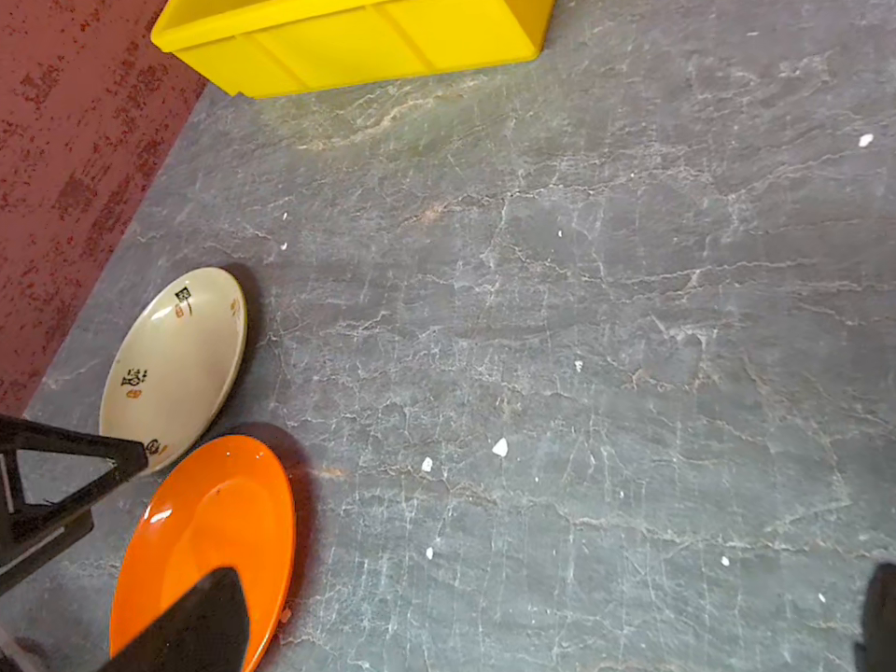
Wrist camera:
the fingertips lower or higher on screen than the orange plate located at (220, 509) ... lower
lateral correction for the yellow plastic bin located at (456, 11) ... left
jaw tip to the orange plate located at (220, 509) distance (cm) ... 38.6
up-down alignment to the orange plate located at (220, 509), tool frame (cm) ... down 23.3
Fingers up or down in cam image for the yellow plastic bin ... up
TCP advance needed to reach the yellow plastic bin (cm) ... 38.0
